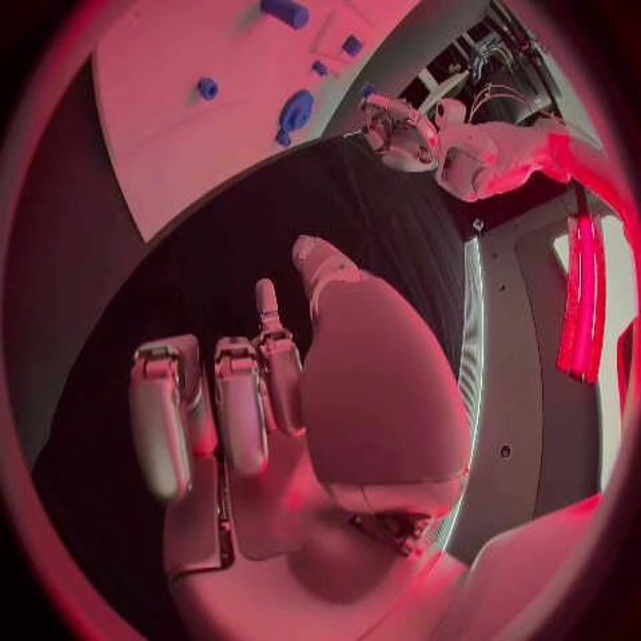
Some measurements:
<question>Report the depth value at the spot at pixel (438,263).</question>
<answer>140.1 cm</answer>
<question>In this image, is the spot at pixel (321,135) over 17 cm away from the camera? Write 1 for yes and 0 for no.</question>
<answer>1</answer>
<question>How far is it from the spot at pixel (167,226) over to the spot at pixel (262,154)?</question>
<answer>18.2 cm</answer>
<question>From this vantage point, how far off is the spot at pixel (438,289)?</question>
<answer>134.2 cm</answer>
